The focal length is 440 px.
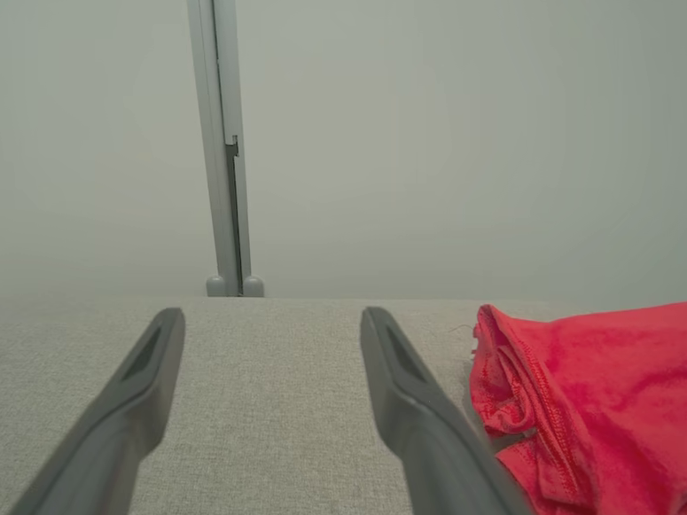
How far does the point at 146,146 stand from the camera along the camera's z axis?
0.733m

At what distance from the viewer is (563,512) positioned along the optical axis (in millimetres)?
251

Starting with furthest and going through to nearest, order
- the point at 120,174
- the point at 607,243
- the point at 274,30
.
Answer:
the point at 607,243 > the point at 120,174 > the point at 274,30

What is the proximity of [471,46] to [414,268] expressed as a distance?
371 mm

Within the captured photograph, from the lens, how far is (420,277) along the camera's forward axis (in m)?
0.864

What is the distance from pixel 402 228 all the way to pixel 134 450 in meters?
0.770

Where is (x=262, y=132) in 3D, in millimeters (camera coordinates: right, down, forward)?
(-138, -212, 739)

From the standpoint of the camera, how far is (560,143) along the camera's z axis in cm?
77.4

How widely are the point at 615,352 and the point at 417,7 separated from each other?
0.567 m

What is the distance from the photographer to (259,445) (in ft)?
0.961

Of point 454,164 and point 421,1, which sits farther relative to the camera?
point 454,164

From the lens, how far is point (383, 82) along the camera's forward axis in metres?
0.720

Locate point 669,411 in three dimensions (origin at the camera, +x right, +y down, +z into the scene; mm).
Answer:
(189, 91, 282)

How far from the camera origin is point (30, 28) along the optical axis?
2.109 ft

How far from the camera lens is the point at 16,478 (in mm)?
246

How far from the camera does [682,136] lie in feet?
2.560

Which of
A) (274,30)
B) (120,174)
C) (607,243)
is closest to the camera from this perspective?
(274,30)

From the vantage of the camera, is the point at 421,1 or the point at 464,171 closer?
the point at 421,1

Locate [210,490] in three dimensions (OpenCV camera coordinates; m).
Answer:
(-0.083, 0.146, 0.257)

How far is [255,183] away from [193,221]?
0.141 m

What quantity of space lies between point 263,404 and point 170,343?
0.261 metres

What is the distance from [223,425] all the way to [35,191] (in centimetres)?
71.1

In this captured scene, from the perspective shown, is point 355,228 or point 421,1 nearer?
point 421,1
